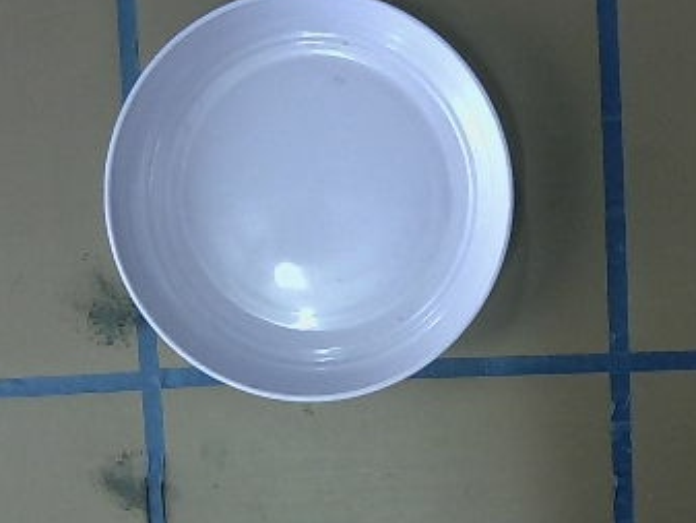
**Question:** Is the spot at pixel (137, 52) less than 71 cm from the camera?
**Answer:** Yes

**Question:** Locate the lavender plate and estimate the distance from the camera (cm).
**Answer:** (310, 189), 48.2 cm

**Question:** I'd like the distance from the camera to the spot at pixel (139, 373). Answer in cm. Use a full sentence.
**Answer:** The spot at pixel (139, 373) has a depth from the camera of 50.5 cm.

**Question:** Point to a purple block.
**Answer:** I can't spot any purple block.

